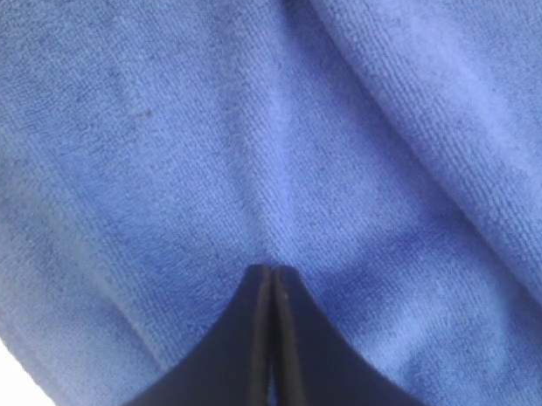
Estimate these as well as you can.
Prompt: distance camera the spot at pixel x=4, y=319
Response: 11.7 centimetres

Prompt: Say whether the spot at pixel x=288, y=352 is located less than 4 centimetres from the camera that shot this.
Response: no

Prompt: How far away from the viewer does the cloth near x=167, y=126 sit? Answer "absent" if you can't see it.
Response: 11.5 centimetres

